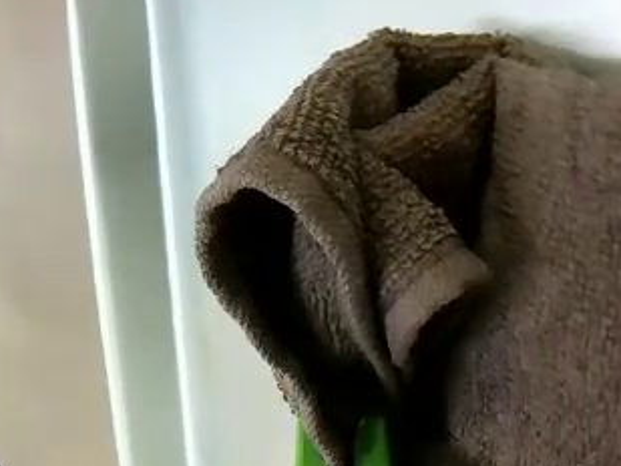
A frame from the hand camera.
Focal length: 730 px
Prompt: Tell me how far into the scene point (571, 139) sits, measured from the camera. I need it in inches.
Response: 4.6in.

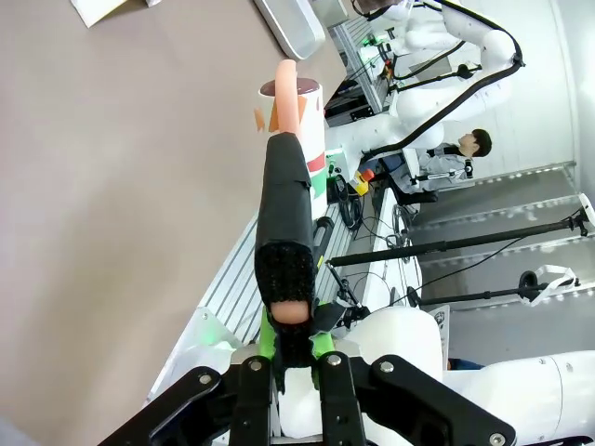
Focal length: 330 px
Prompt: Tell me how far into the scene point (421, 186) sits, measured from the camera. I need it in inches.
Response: 99.8in.

